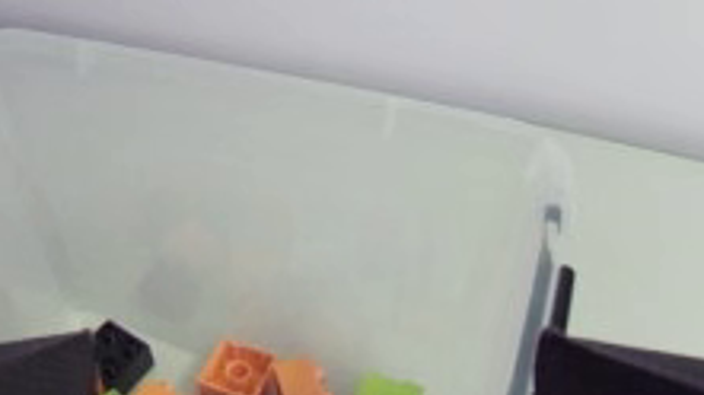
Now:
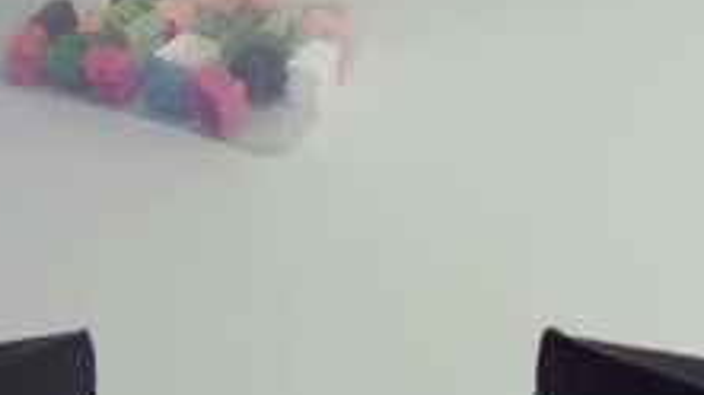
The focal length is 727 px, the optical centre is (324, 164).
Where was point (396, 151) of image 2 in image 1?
out of view
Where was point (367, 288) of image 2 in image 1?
out of view
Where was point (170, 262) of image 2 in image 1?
out of view
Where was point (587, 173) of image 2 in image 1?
out of view
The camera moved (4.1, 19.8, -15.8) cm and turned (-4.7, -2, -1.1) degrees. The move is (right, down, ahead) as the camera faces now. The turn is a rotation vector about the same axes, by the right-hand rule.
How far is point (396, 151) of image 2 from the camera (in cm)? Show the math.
Match in image 1: out of view, so can't triangulate
Estimated depth: about 43.9 cm
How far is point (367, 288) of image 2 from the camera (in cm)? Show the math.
Match in image 1: out of view, so can't triangulate
Estimated depth: about 36.8 cm
